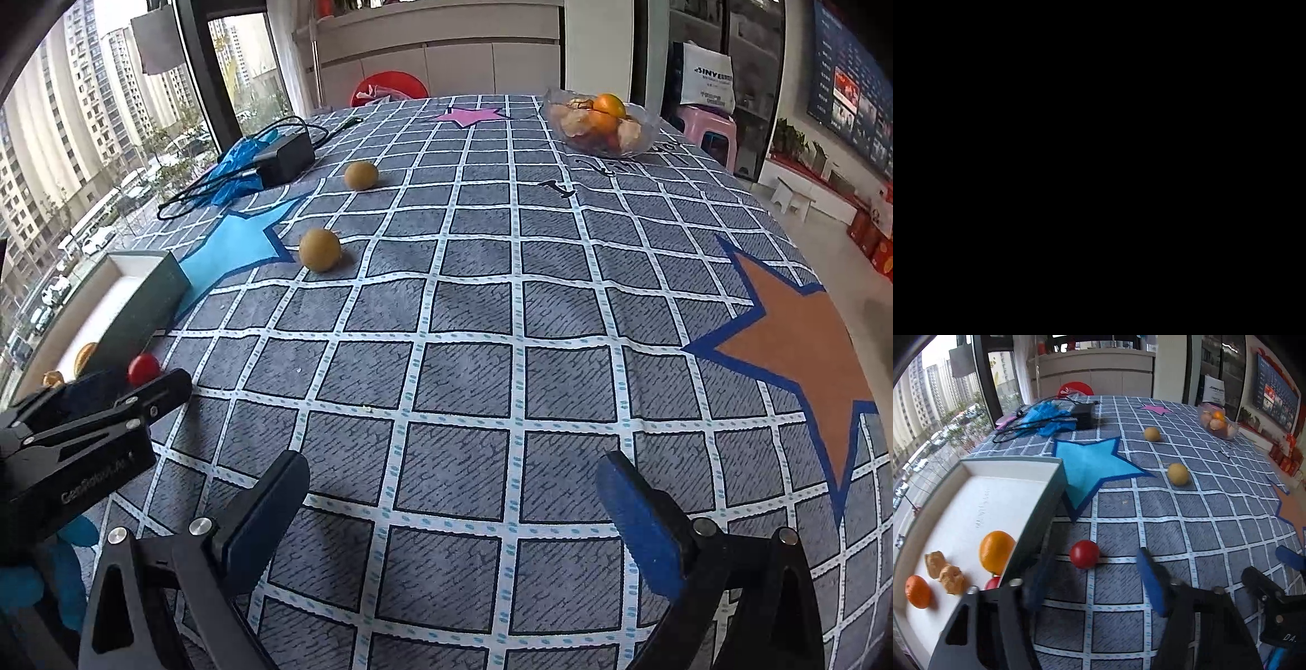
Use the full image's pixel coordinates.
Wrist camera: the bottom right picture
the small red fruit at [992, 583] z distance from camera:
0.090 m
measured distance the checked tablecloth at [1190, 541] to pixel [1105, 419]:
0.293 m
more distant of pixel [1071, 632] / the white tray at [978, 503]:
The white tray at [978, 503]
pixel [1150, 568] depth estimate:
0.087 m
